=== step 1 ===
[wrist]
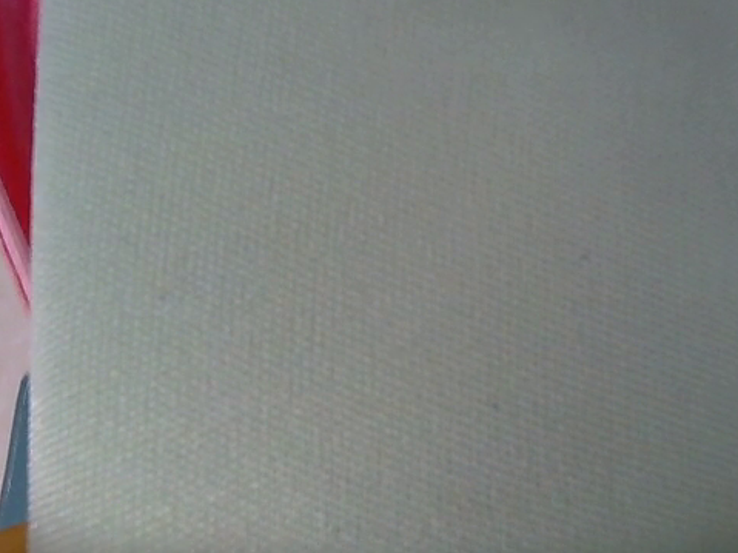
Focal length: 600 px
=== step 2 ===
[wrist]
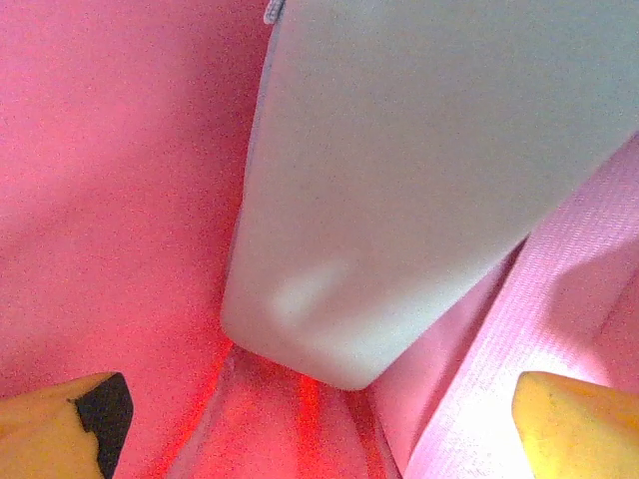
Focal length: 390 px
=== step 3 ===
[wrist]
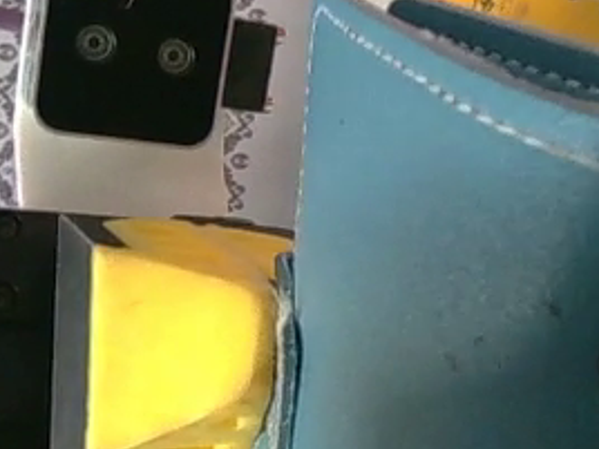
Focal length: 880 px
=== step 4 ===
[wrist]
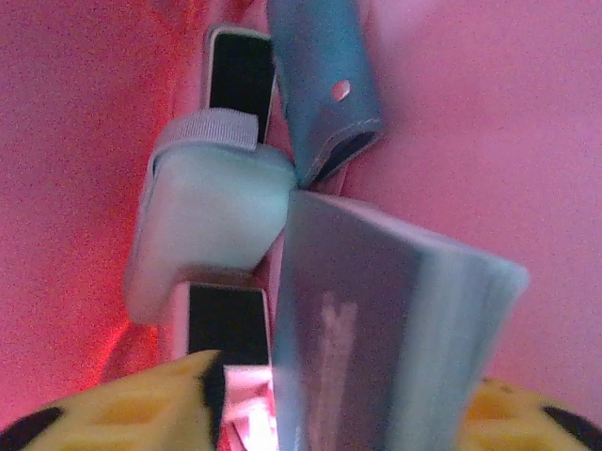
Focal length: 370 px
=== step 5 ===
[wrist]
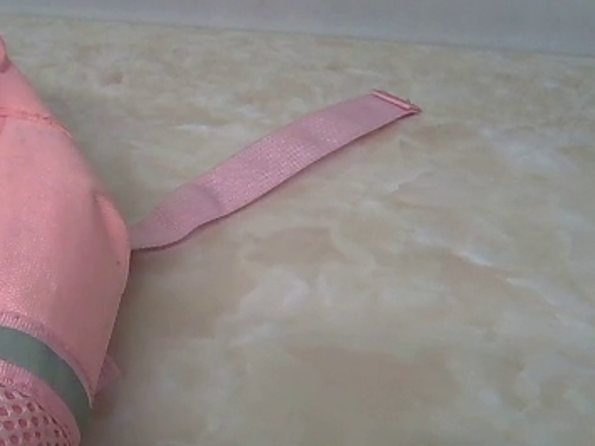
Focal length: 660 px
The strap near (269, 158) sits 325 millimetres from the camera.
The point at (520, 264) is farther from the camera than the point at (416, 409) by 62 millimetres.
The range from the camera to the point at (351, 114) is 362 millimetres.
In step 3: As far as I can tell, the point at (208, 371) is 139 millimetres from the camera.
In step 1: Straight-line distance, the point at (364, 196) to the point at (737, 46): 40 millimetres.
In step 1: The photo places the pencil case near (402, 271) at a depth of 56 millimetres.
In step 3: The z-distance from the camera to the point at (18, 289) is 195 millimetres.
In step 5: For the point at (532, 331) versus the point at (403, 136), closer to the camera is the point at (532, 331).
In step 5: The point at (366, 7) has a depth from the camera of 486 millimetres.
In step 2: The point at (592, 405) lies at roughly 72 millimetres from the camera.
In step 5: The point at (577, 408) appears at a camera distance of 217 millimetres.
